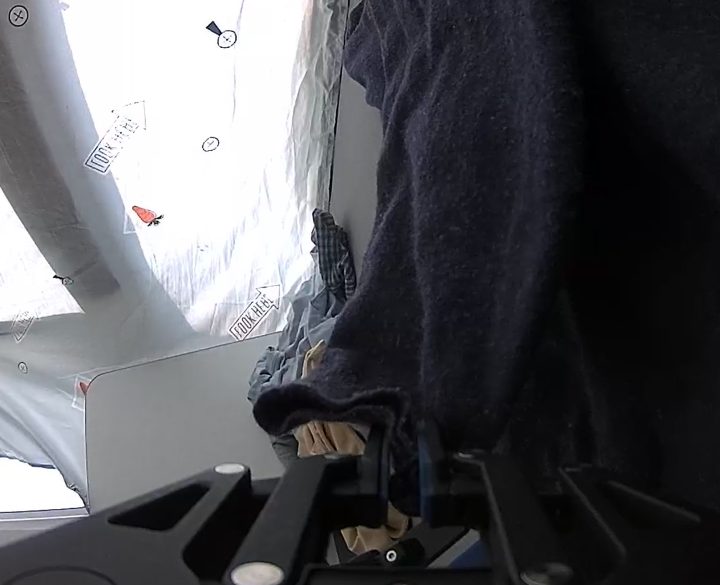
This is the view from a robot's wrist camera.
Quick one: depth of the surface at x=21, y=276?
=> 811 millimeters.
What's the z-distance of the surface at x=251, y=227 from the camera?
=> 889 millimeters.
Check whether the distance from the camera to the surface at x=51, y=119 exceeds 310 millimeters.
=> Yes.
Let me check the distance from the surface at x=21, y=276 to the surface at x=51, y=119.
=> 406 millimeters.
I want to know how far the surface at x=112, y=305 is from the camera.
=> 963 millimeters.
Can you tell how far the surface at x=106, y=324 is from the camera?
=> 970 millimeters.
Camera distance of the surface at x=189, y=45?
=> 543 millimeters.
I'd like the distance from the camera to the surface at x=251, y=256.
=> 946 millimeters.
